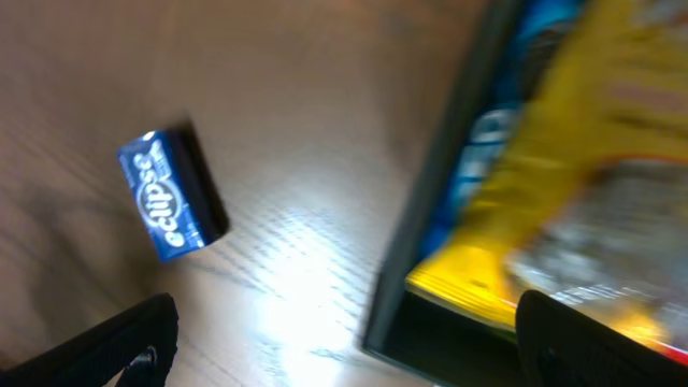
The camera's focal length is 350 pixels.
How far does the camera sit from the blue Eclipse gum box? about 21.1 cm
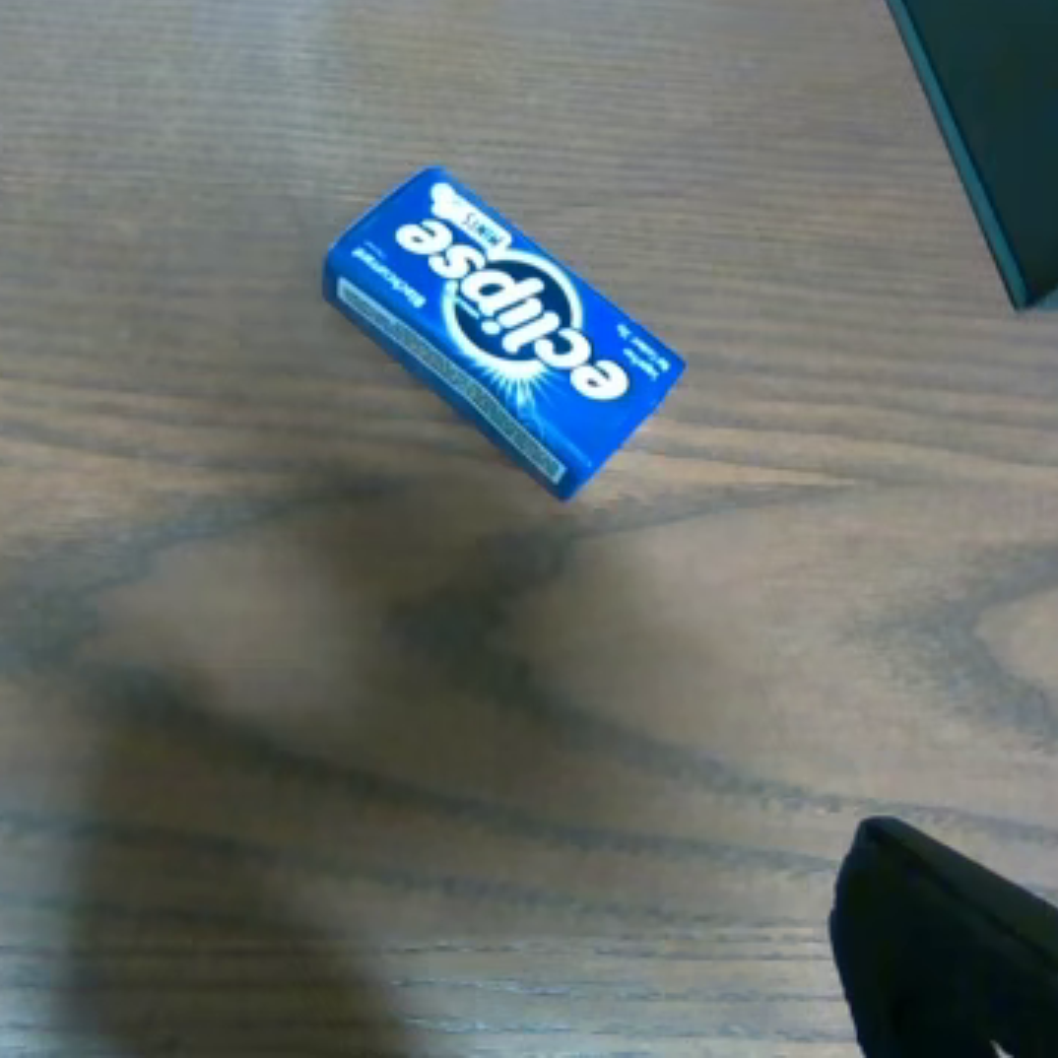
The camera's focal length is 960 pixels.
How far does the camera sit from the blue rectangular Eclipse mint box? about 21.0 cm
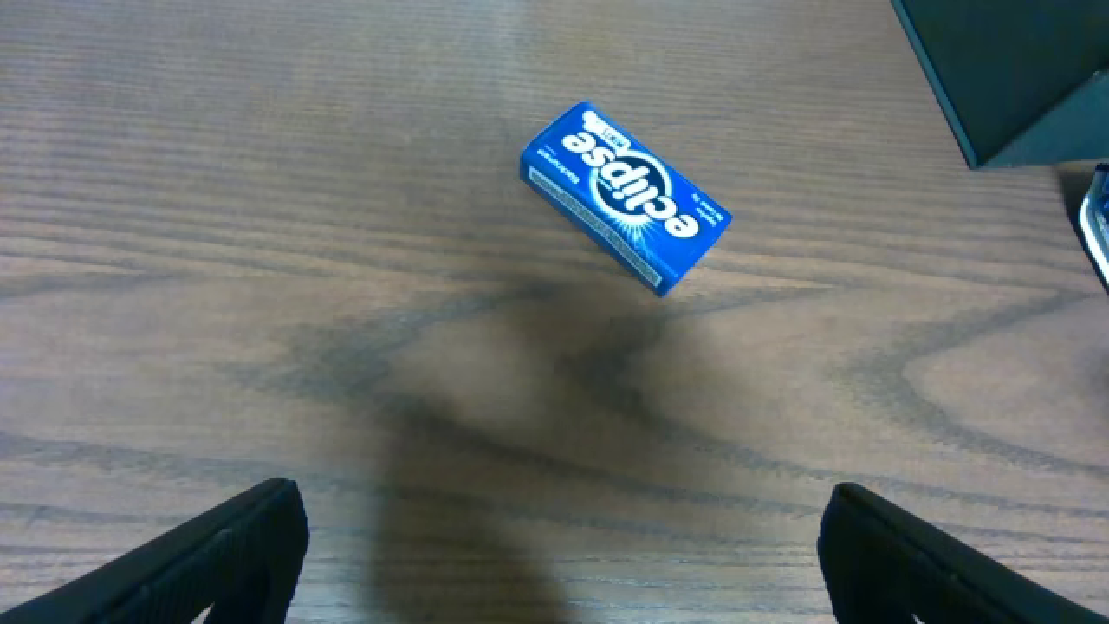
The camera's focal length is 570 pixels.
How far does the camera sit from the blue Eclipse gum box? about 20.6 cm
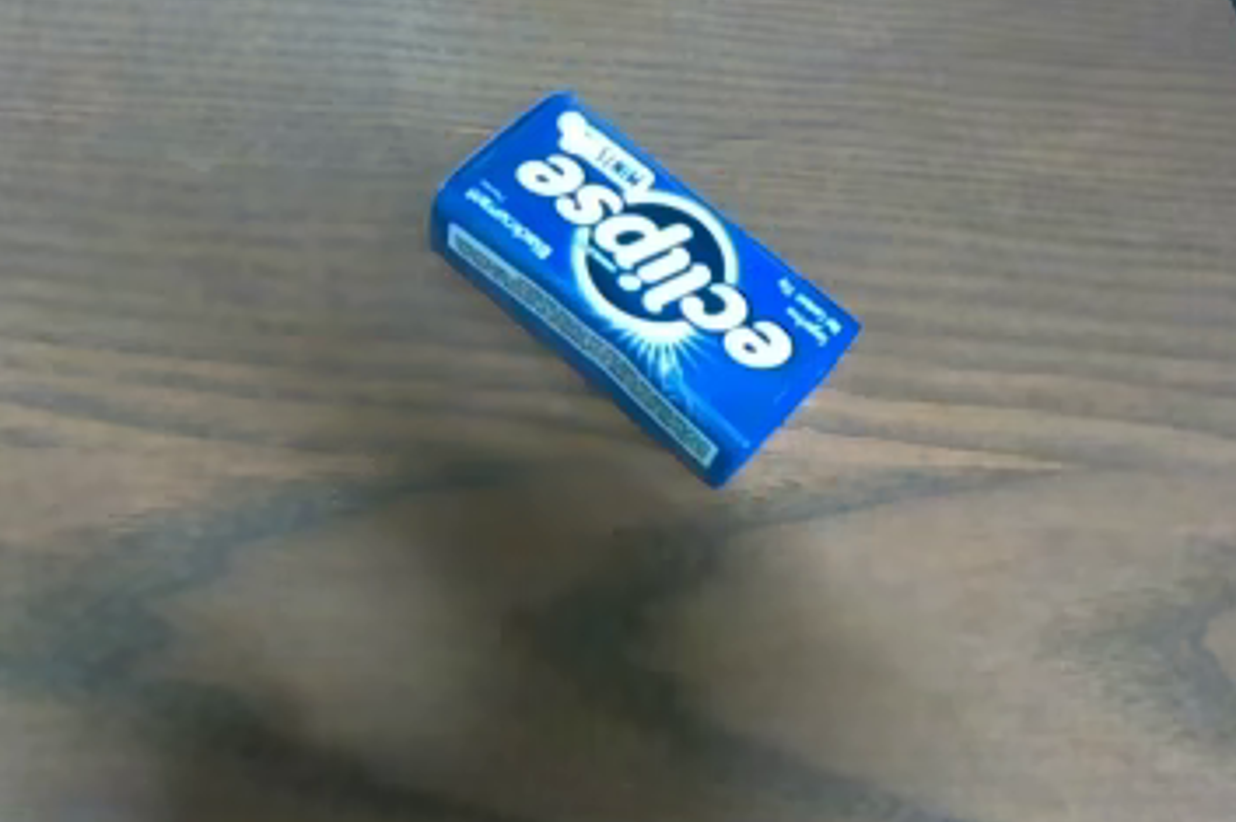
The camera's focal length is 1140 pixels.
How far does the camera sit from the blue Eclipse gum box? about 20.9 cm
